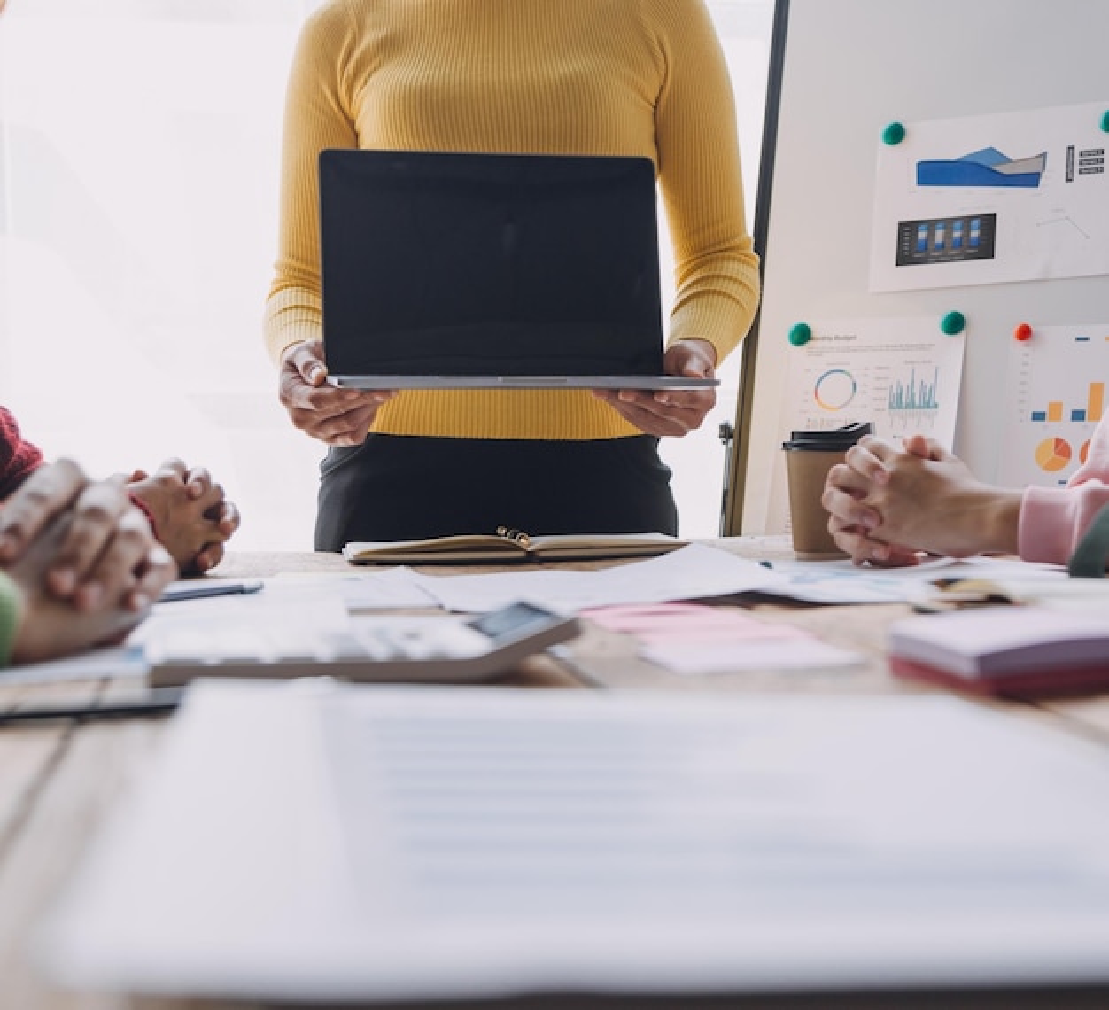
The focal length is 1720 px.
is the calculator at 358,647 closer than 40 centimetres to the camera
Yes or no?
no
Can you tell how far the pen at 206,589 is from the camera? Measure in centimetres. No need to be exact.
about 116 centimetres
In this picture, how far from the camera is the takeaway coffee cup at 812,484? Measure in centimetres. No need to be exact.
about 136 centimetres
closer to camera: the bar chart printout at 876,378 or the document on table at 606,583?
the document on table
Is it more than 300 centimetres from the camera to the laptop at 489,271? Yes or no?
no
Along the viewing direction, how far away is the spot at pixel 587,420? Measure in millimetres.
about 1590 millimetres
